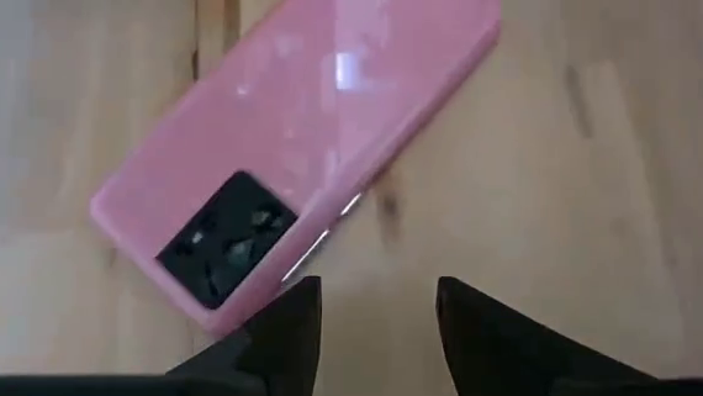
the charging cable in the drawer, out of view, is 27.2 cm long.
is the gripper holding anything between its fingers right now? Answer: no, there's nothing between its fingers.
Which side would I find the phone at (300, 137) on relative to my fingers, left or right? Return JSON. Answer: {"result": "left"}
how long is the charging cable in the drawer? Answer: the charging cable is 27.2 cm long.
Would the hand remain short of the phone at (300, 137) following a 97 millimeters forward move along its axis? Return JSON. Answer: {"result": false}
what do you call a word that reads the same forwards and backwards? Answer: a palindrome
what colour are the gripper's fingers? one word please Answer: black
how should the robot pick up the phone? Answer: grip it gently by its long side edges and avoid pressing on the camera lenses.
